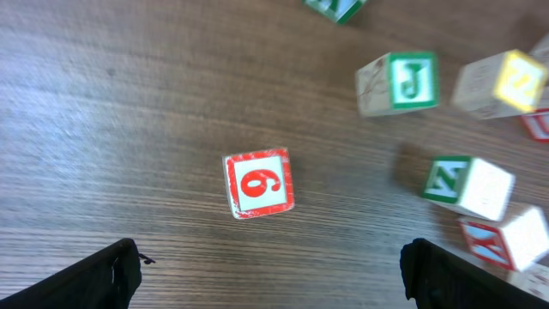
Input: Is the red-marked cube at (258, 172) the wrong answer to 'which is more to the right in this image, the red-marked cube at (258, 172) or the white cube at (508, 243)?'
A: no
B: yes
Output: B
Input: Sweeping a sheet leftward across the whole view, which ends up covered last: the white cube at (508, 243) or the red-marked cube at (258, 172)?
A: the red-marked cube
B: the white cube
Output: A
